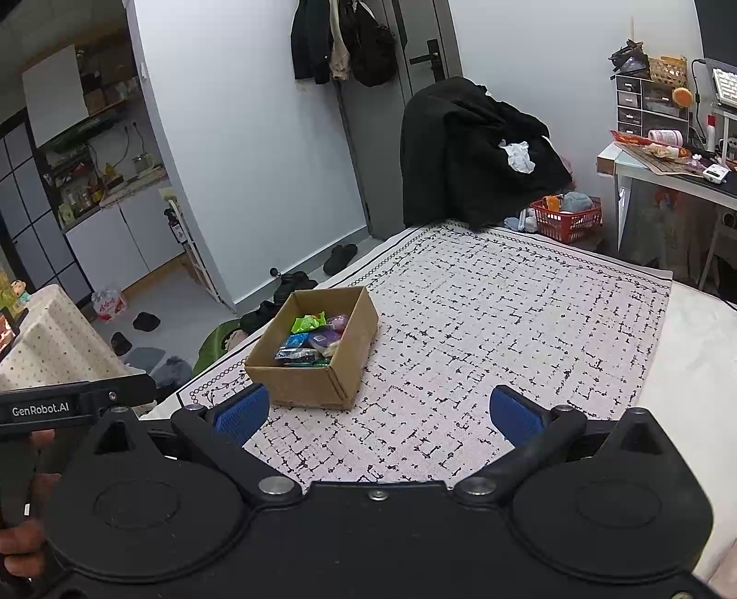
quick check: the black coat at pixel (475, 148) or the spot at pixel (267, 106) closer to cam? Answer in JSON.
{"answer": "black coat at pixel (475, 148)"}
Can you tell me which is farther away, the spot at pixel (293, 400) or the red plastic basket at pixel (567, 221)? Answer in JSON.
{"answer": "red plastic basket at pixel (567, 221)"}
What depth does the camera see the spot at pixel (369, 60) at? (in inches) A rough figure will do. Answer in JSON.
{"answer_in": 48}
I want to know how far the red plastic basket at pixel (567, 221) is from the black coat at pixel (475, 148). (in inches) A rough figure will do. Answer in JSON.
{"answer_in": 12}
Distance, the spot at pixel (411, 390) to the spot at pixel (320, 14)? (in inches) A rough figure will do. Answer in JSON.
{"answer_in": 62}
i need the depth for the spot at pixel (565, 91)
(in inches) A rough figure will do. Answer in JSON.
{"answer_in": 33}
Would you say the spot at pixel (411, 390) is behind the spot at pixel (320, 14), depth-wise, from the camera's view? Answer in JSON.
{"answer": false}
